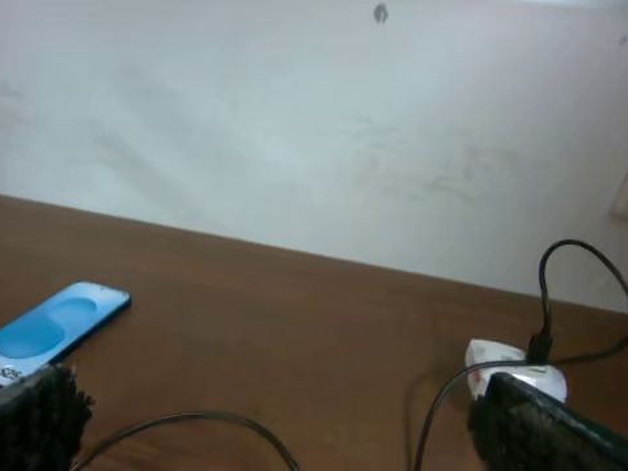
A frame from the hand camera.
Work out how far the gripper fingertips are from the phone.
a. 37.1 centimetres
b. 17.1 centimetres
a

